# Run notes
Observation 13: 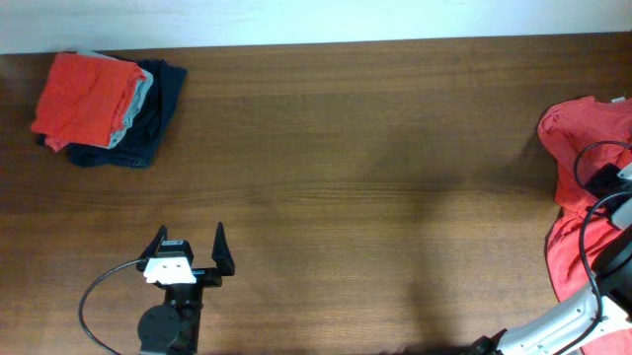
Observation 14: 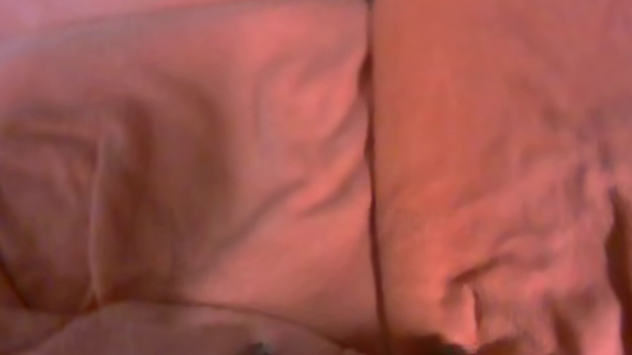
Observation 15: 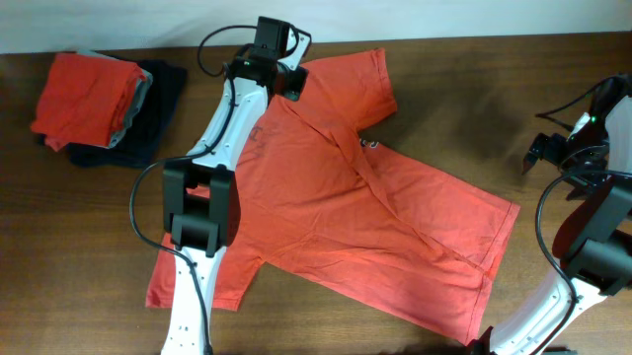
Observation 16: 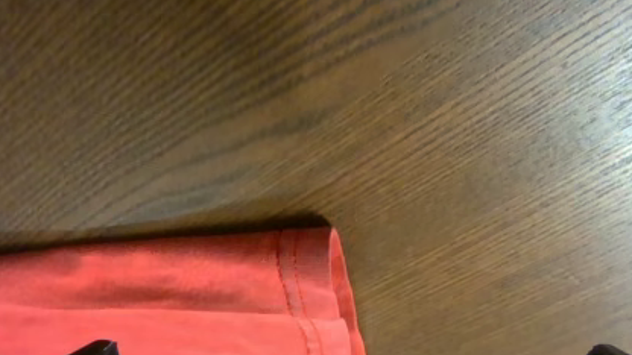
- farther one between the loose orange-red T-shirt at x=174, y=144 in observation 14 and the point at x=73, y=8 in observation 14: point at x=73, y=8 in observation 14
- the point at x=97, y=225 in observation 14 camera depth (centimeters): 12.1
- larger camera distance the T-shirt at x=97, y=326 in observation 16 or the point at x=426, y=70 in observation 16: T-shirt at x=97, y=326 in observation 16
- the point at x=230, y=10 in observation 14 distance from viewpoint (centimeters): 14.0
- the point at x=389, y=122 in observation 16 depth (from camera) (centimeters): 15.9
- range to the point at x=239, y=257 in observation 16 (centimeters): 19.0
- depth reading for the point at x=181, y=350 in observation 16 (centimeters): 22.0
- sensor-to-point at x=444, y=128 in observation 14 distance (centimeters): 11.4
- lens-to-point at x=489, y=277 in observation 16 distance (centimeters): 19.2
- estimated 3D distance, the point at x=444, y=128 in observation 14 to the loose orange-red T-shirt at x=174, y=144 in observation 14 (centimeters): 6.7
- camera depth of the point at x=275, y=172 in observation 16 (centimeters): 17.3
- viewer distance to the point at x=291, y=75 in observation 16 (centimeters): 15.4
